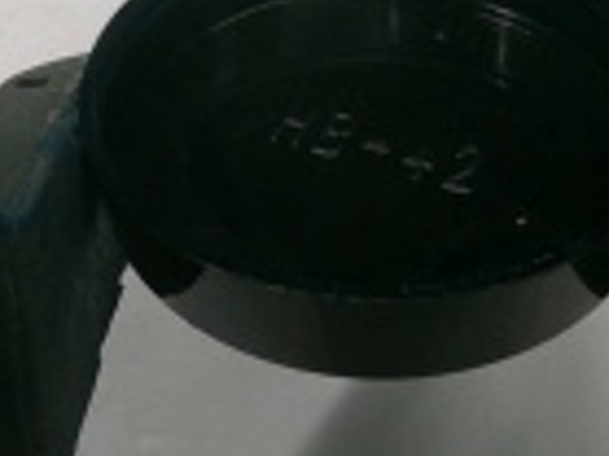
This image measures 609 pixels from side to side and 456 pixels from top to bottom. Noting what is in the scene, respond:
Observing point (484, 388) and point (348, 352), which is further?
point (484, 388)

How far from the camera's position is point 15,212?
0.076 m

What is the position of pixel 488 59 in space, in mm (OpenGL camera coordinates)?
(22, 20, -110)

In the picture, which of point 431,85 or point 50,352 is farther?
point 431,85

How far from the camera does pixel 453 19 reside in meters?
0.112

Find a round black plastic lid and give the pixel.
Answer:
(387, 142)

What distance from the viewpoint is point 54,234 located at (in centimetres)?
8.5

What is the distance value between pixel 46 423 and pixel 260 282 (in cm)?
2.2

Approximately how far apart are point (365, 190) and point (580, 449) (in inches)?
2.10

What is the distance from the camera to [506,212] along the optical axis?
0.099 meters

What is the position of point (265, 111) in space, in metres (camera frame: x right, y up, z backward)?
(-0.004, 0.013, -0.108)

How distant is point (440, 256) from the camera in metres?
0.097

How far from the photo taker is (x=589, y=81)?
0.341ft

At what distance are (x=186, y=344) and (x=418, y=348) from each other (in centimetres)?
6.7

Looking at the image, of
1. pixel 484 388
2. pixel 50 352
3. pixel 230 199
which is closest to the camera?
pixel 50 352

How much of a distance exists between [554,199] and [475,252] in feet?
0.034

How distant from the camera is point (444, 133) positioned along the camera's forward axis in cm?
10.5

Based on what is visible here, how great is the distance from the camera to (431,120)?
0.350 feet
